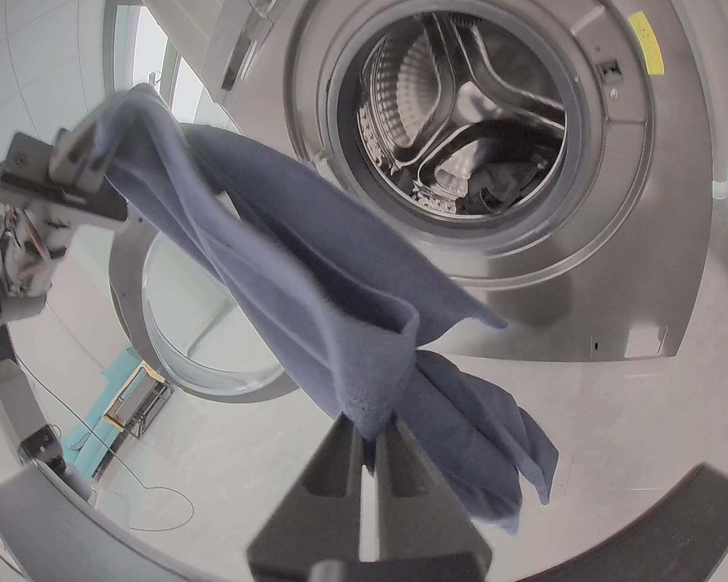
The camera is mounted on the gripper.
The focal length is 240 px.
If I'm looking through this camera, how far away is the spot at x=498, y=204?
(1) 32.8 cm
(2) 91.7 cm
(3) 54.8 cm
1
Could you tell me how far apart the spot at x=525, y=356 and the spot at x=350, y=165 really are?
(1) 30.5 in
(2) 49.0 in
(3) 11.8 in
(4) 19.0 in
4
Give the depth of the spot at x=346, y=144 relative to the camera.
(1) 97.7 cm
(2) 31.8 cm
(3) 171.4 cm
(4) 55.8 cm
2
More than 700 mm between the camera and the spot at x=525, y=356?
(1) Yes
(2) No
2
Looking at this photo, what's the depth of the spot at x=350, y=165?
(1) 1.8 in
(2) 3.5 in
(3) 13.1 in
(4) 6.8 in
3
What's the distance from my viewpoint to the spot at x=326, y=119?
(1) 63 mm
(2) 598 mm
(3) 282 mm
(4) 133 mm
3
